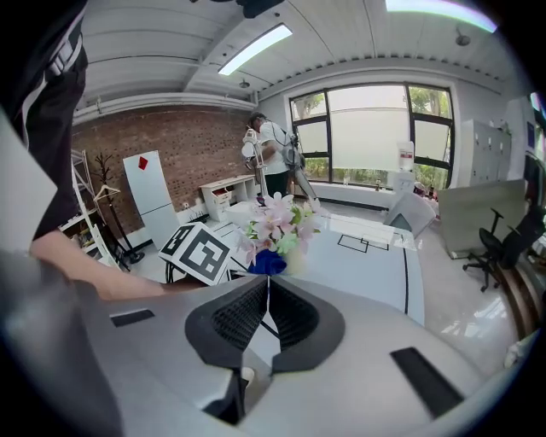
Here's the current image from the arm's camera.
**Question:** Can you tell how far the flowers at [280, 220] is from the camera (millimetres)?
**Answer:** About 249mm

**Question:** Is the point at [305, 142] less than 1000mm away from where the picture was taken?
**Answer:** No

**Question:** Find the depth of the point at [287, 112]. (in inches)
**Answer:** About 104.4in

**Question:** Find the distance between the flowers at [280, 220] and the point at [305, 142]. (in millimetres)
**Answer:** About 3330mm

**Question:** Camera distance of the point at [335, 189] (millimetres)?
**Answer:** About 2636mm

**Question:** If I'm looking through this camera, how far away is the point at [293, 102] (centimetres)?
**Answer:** About 261.3cm

